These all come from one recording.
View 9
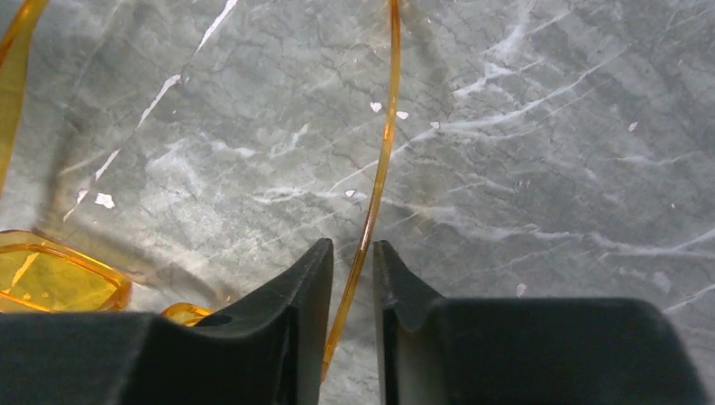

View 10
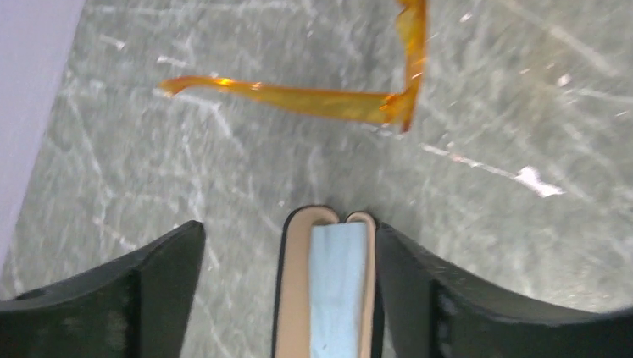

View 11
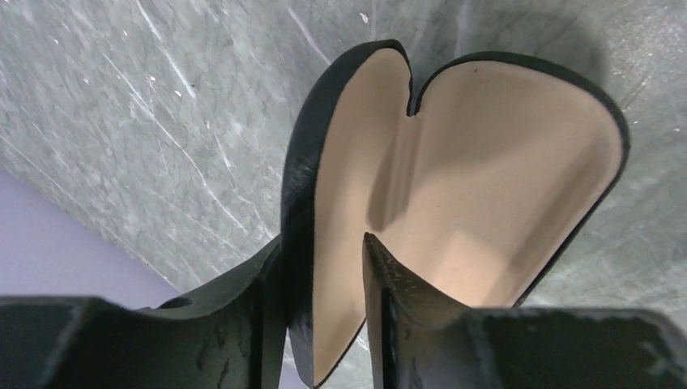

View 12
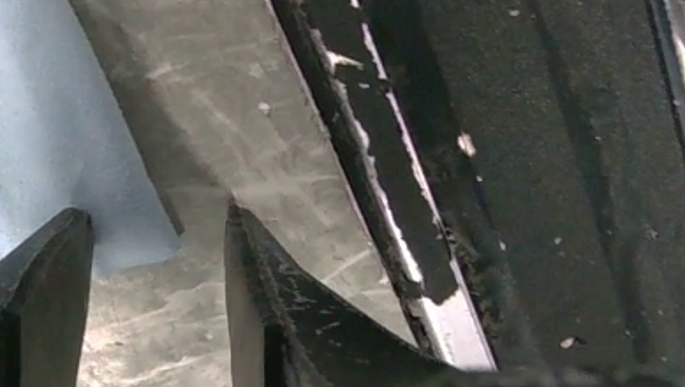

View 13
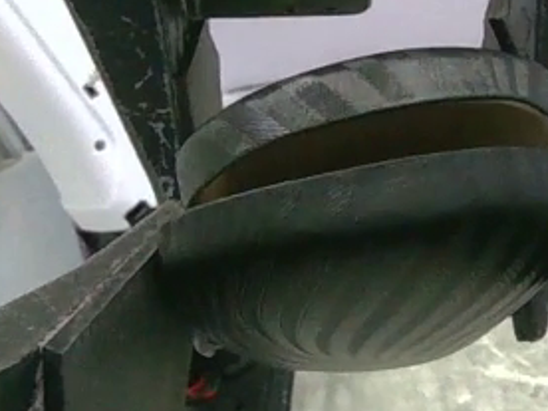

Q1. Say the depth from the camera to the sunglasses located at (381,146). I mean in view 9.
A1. ~154 mm

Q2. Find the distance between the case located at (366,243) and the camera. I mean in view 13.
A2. ~114 mm

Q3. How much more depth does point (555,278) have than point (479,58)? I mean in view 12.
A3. ~24 mm

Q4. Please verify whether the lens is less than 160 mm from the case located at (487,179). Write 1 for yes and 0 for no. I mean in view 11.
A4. 1

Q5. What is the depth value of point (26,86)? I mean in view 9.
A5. ~165 mm

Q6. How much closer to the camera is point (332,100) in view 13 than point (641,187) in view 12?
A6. 51 mm

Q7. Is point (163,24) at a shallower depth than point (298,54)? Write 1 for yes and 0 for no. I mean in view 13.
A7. 1

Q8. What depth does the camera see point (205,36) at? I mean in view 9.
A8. ~155 mm

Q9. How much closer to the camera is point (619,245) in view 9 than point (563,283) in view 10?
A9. 136 mm

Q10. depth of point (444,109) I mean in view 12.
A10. ~152 mm

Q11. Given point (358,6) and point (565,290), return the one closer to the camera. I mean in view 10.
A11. point (565,290)

